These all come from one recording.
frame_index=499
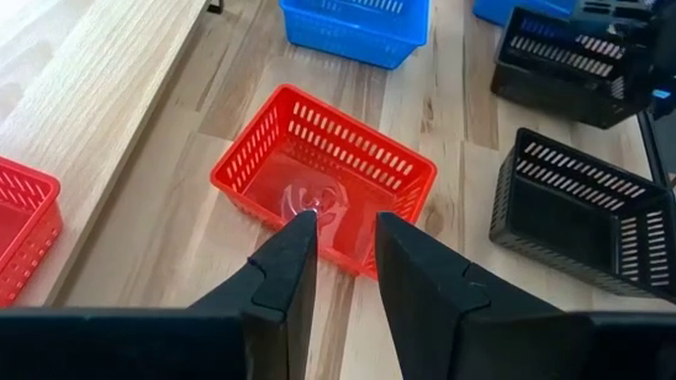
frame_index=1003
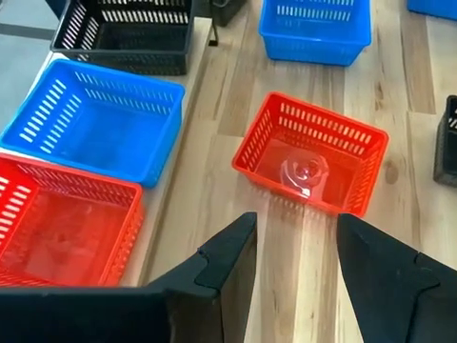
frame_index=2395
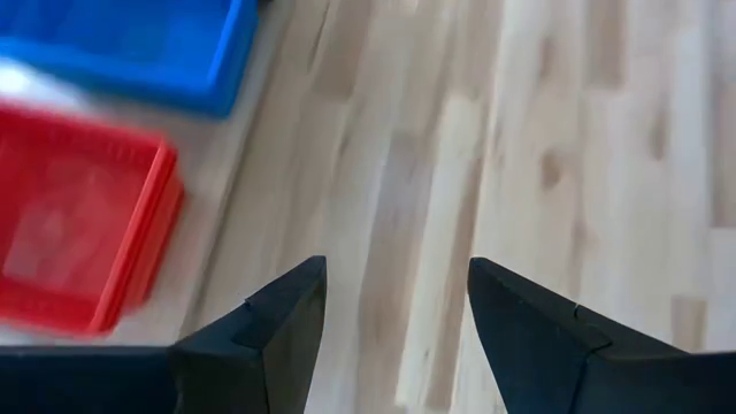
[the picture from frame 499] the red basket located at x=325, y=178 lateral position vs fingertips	0.3 centimetres left
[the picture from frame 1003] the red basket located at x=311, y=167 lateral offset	3.7 centimetres right
